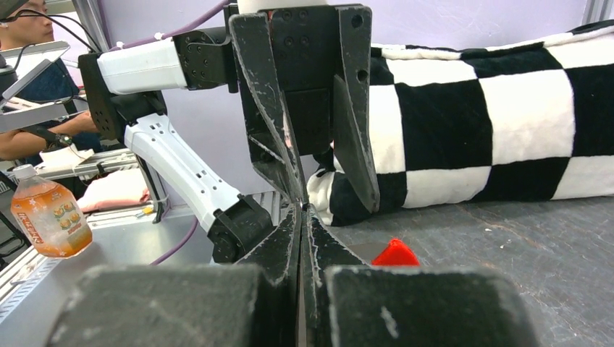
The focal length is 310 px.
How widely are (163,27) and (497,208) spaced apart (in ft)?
2.494

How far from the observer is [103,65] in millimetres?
407

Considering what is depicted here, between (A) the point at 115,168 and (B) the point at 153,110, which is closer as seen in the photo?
(B) the point at 153,110

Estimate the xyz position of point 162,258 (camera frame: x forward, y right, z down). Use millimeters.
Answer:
(612, -281, 165)

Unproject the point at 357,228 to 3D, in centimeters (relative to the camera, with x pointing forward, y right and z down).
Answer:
(61.8, 10.2, 10.7)

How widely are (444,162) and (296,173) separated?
444 mm

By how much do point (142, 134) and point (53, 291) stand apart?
14.64 inches

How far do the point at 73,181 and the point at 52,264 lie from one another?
2.047ft

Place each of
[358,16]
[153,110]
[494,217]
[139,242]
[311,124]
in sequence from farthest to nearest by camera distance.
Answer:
[139,242] → [494,217] → [153,110] → [311,124] → [358,16]

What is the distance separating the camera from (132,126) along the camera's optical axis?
452 mm

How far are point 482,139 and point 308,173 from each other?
39.7cm

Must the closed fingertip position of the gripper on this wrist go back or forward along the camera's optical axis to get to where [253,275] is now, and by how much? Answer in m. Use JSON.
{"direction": "back", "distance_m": 0.113}

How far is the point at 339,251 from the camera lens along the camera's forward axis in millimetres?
87

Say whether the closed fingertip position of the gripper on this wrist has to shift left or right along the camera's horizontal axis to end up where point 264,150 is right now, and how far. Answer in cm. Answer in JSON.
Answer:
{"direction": "left", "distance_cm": 2.6}

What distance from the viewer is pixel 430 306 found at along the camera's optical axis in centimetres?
3.0

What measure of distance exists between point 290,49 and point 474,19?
63.7 centimetres

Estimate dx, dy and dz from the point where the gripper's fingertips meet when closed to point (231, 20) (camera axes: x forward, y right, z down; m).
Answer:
(0.022, -0.039, -0.102)

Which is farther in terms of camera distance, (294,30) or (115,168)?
(115,168)

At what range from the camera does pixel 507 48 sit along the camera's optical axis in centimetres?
56.9

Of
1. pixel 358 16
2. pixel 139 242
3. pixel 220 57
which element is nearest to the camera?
pixel 358 16

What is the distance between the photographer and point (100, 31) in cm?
60.9

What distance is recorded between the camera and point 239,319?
0.031 meters

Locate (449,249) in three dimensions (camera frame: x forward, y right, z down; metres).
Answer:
(0.527, 0.243, 0.127)

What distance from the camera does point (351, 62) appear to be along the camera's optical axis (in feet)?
0.618

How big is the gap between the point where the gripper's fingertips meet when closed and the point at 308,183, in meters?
0.498

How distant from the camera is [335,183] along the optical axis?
1.988 ft

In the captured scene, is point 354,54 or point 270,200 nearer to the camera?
point 354,54
